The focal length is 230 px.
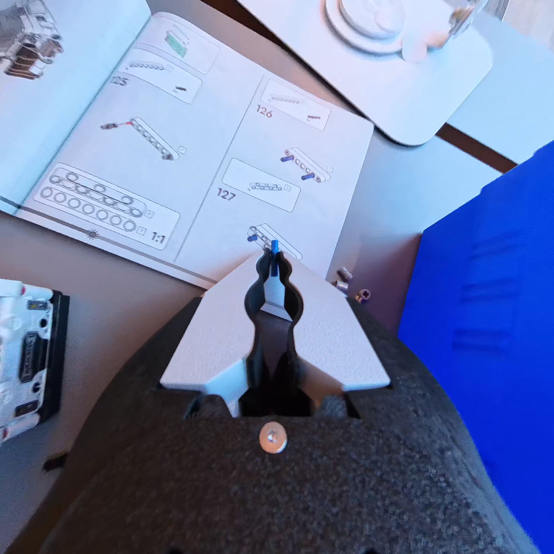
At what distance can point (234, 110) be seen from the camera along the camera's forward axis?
0.173 meters

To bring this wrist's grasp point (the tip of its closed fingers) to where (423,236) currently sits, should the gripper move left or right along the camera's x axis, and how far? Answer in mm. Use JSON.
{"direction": "right", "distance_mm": 114}

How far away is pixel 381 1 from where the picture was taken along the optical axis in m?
0.208

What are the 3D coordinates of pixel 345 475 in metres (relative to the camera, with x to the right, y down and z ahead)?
(0.013, 0.038, 0.044)

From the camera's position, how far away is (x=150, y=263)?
147 millimetres

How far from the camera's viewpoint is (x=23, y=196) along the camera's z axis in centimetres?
13.8

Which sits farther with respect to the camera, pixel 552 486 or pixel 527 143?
pixel 527 143

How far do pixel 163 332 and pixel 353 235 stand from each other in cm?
14.6

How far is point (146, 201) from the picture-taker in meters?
0.151

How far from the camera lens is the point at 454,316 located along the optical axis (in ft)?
0.395

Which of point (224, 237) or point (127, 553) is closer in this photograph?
point (127, 553)

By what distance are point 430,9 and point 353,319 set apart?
0.324m

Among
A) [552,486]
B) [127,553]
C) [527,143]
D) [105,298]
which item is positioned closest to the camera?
[127,553]

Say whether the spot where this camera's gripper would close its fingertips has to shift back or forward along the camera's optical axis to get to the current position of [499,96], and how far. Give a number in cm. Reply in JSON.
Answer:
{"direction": "forward", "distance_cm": 7.2}

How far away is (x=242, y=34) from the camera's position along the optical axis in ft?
0.630

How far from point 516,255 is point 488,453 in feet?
0.255

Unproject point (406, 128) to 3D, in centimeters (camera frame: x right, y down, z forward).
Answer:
(10.9, -12.5, 19.6)

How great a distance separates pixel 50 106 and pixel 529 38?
0.442 metres

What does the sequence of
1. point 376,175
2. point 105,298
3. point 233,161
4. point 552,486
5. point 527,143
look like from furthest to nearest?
1. point 527,143
2. point 376,175
3. point 233,161
4. point 105,298
5. point 552,486

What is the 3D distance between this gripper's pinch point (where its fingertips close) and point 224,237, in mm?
37

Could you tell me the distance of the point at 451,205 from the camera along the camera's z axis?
0.194 meters

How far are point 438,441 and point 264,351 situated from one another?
4.29 inches

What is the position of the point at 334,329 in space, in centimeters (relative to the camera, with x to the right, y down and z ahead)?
(2.0, 1.8, 8.0)

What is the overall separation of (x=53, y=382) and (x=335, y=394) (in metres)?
0.153

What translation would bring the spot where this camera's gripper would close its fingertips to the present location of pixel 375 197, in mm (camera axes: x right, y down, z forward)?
(79, -48, 32)

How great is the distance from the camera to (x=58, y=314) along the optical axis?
5.16 inches
